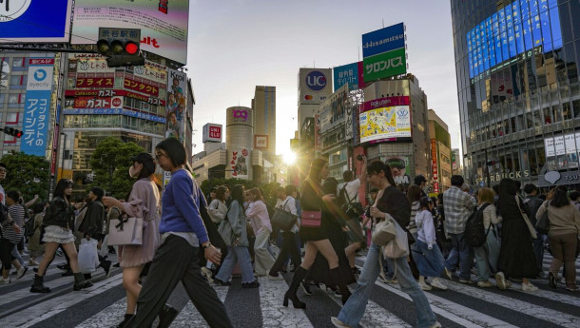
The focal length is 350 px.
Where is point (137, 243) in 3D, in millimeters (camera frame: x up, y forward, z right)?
(-741, 3285, -1416)

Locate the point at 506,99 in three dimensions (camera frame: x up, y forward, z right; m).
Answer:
(7.52, 41.16, 25.15)

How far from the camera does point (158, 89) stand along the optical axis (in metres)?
56.4

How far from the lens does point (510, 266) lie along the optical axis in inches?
213

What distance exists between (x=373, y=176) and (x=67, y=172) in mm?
54135

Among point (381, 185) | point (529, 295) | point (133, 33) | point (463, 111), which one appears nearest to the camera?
point (381, 185)

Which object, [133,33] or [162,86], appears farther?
[162,86]

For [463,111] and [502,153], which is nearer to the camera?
[502,153]

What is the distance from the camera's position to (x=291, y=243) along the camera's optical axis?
645 centimetres

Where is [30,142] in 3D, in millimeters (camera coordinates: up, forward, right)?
(2643, 42781, -31313)

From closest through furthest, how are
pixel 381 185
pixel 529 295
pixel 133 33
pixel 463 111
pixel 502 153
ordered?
pixel 381 185
pixel 529 295
pixel 133 33
pixel 502 153
pixel 463 111

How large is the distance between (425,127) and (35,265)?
208 feet

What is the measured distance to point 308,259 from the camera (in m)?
4.44

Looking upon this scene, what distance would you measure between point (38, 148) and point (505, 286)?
166ft

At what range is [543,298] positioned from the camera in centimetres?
487

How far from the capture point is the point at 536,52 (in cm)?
3681

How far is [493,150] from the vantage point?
42.6 metres

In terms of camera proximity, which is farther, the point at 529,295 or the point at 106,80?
the point at 106,80

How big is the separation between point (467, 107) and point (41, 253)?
163 ft

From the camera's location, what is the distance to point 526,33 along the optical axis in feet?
125

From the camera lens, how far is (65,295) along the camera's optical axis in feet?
17.2

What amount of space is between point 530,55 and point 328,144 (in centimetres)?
3552

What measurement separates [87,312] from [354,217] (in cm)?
378
